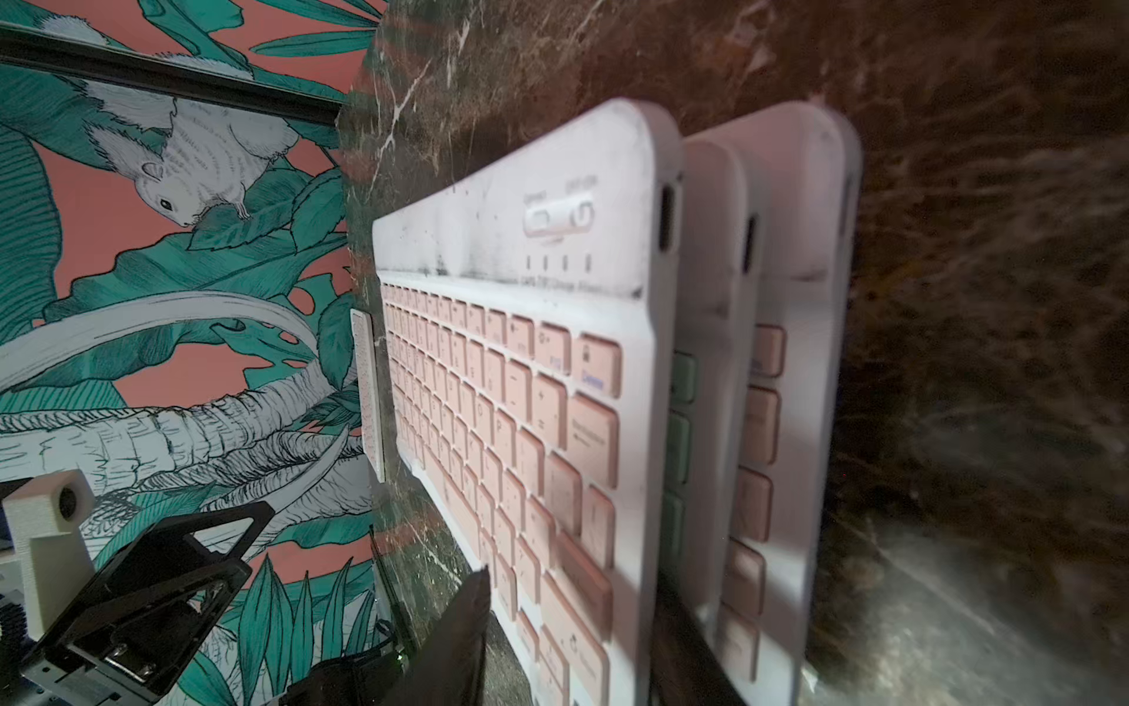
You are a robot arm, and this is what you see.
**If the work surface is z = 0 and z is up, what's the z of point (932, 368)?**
roughly 0.0 cm

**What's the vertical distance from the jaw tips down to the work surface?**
roughly 6.2 cm

